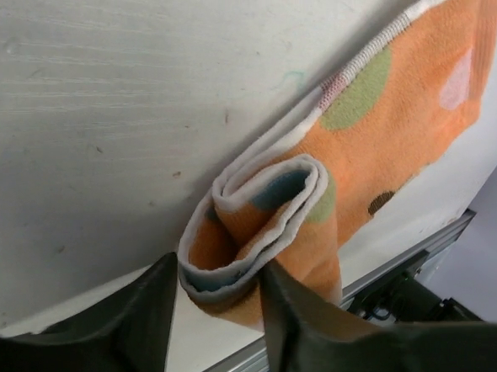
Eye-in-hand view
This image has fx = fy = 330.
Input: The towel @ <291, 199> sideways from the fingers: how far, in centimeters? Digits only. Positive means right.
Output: +3
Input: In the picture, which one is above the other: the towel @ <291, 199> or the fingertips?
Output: the towel @ <291, 199>
